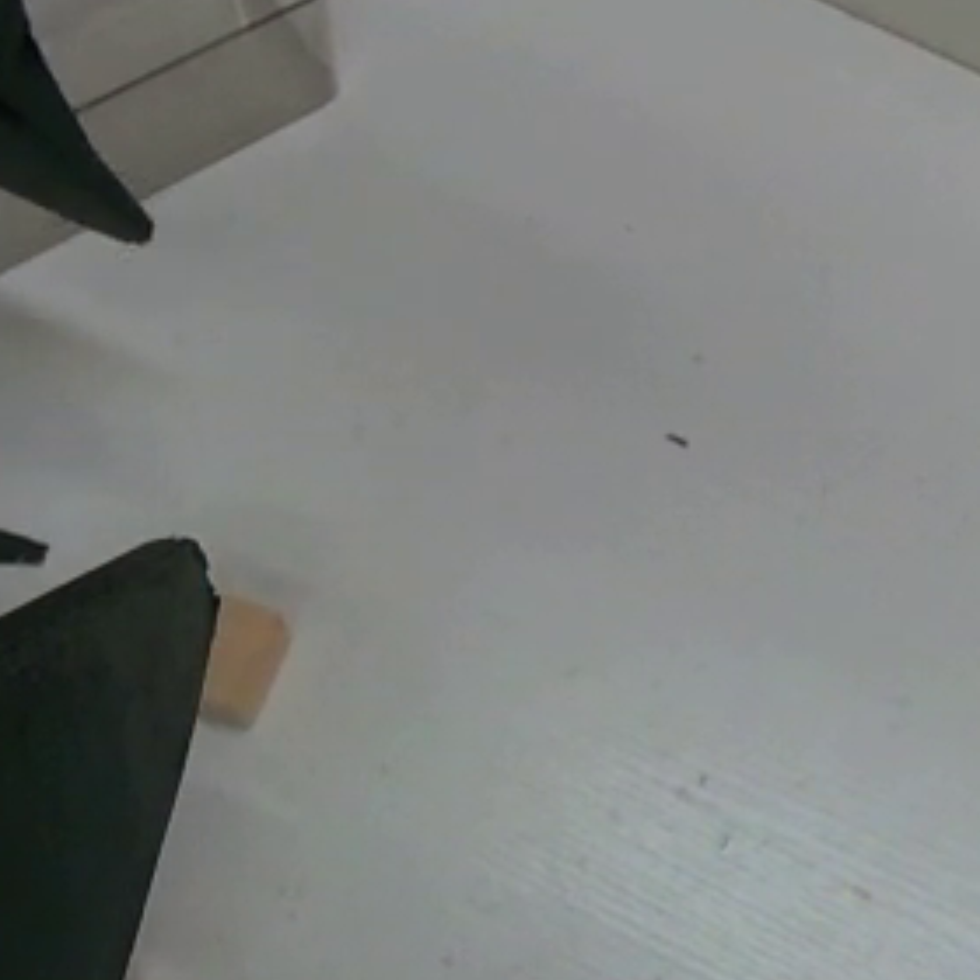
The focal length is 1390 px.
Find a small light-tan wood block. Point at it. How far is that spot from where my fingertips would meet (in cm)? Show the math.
Where the fingertips would meet: pixel (605, 563), depth ≈ 14.9 cm
Small light-tan wood block: pixel (253, 635), depth ≈ 39.1 cm
Forward = object depth - fingertip depth = 39.1 - 14.9 = 24.2 cm
Right of the fingertips ≈ -10.8 cm
Down from the fingertips ≈ 5.2 cm
Total distance = √(forward² + right² + down²) = √(24.2² + (-10.8)² + 5.2²) = 27.0 cm
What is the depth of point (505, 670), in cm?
42.5
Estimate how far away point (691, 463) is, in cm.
45.9
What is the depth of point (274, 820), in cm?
40.0
